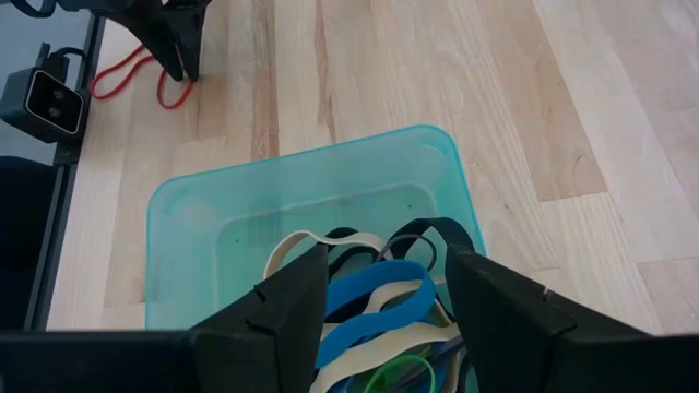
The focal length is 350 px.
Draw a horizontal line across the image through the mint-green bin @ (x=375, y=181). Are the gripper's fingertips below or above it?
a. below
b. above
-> a. below
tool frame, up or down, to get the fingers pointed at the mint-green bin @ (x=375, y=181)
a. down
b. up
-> a. down
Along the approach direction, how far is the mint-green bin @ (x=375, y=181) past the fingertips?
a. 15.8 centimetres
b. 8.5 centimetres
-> a. 15.8 centimetres
